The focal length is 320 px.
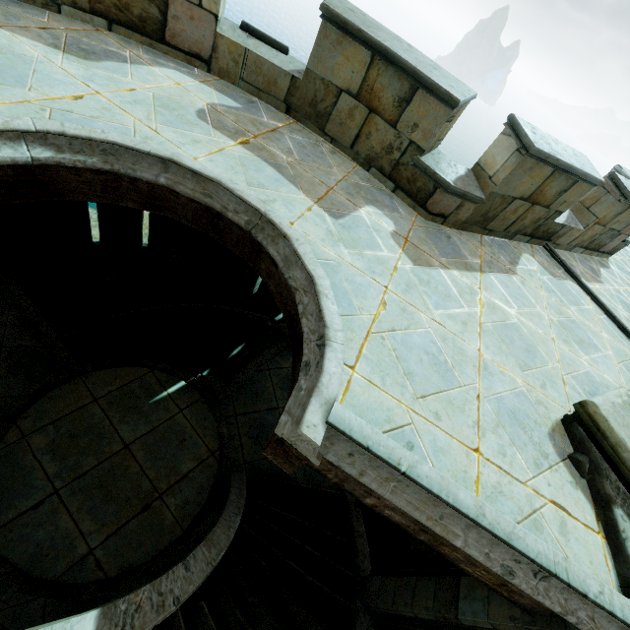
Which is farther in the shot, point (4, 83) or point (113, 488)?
point (113, 488)

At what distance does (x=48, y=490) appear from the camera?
4.65m

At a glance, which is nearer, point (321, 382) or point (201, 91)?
point (321, 382)

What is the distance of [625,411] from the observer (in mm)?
3180

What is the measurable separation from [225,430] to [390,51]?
21.8ft

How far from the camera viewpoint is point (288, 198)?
3.67 m

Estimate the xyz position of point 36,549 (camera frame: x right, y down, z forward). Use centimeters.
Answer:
(-377, 318, 427)

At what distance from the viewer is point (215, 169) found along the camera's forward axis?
3393 millimetres

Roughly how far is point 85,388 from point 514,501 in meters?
6.47

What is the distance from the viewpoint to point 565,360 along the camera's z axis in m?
4.13

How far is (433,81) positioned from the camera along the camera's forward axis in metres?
4.05

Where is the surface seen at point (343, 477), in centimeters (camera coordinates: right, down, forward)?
(21, 123, 238)

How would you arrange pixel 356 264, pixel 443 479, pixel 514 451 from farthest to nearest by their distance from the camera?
pixel 356 264, pixel 514 451, pixel 443 479

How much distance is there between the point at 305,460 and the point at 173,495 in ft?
14.1

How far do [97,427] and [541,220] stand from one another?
8.72 meters

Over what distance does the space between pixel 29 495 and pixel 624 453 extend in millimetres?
7235

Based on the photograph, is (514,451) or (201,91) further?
(201,91)

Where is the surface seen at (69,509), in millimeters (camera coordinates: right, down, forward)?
(-3606, 2854, 4625)

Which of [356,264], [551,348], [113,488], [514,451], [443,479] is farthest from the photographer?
[113,488]

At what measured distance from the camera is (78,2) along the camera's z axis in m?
3.96

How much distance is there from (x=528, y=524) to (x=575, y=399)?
2.03 metres

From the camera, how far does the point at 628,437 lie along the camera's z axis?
9.58 ft

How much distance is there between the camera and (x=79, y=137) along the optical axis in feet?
9.06
